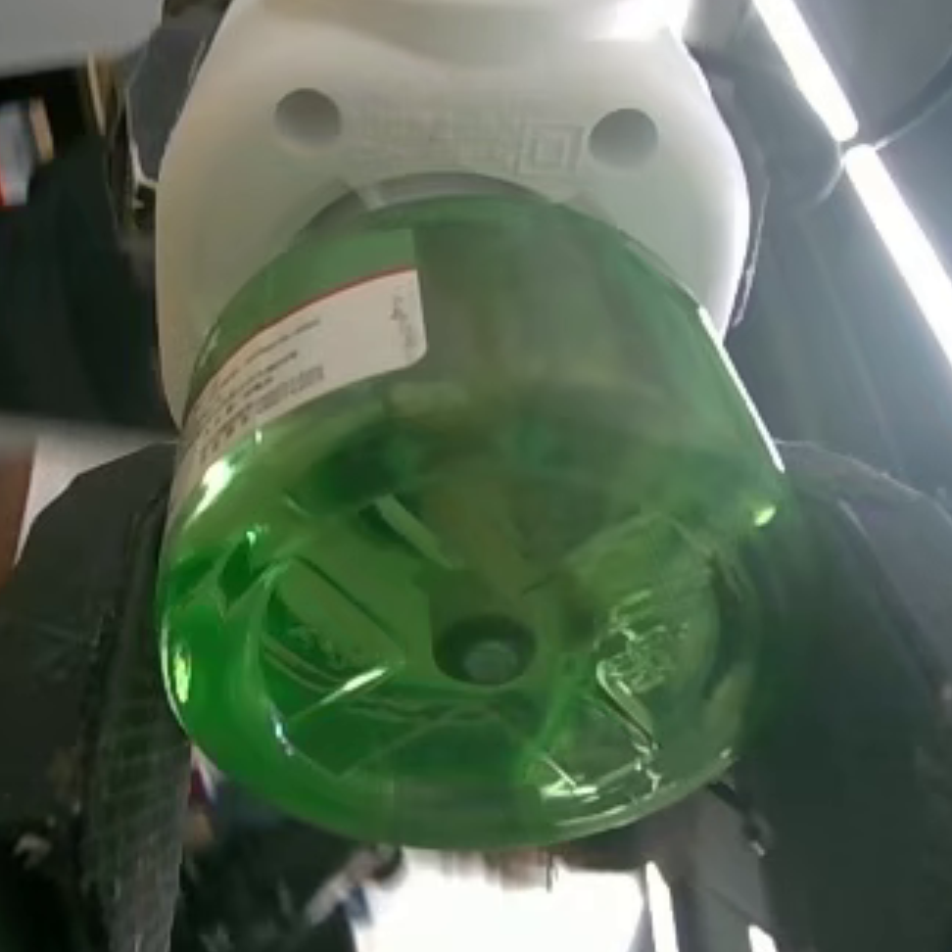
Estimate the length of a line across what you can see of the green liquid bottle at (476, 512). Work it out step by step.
Real size ≈ 4.9 cm
Opposite edges: (421, 844), (528, 200)
Size in pixels = √((528 − 421)² + (844 − 200)²) = 653 px
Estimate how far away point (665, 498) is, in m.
0.068
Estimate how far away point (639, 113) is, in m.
0.093
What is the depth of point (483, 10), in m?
0.089
